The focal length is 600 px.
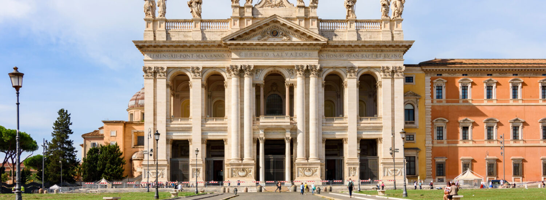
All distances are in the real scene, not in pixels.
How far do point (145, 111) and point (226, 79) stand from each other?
8.12 m

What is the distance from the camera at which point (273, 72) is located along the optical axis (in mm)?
57594

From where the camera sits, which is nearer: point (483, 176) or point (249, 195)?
point (249, 195)

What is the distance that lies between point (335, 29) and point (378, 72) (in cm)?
584

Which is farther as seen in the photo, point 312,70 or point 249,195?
point 312,70

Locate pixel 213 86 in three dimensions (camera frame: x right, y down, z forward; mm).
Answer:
(-6027, -1391, 61062)

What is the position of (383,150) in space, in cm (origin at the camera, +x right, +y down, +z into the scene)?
(1026, 473, 5584)

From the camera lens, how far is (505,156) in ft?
197

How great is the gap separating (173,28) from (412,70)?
942 inches

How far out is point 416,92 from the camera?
59875 millimetres

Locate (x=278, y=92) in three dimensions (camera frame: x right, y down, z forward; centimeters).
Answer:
(54, -80, 6106)

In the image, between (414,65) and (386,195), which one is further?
(414,65)

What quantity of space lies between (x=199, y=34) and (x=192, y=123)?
833 centimetres

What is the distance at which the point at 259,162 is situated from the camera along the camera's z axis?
2174 inches

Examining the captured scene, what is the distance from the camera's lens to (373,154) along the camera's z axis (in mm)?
59906

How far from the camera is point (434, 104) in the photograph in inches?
2372

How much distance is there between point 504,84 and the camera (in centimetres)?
6075

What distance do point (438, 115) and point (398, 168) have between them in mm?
8684

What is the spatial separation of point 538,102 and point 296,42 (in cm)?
2608

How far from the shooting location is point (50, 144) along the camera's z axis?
69.9 metres

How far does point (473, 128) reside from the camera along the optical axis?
198ft
